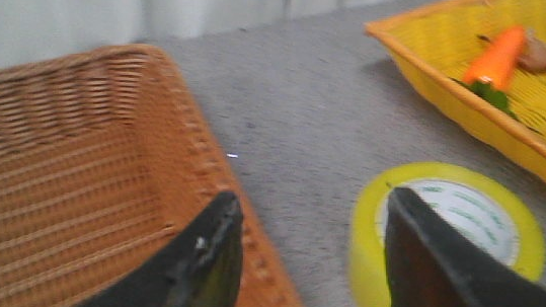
**From which side should air be blown at the brown basket located at column 105, row 157 to move it away from the photo's middle, right or left?**
Right.

**After a left-right mirror of this image, would the carrot located at column 495, row 66 sit in the right or left half?**
Left.

**Which side of the image centre is crowded by the brown basket located at column 105, row 157, right or left?**
Left.

**Going from the bottom of the image toward the top, which do you get to later: the carrot located at column 495, row 66 or the tape located at column 470, row 202?**
The carrot.

**Suppose the gripper grabbed at its current spot and missed the carrot located at column 495, row 66; from the camera's view, was the carrot located at column 495, row 66 to the right or left of the miss?**
Right.

